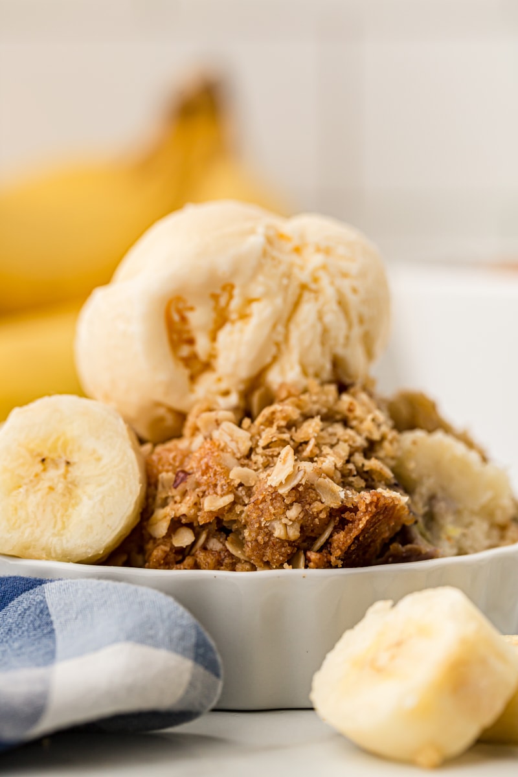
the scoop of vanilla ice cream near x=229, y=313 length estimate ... 0.06 metres
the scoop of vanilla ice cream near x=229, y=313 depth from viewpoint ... 0.29 metres
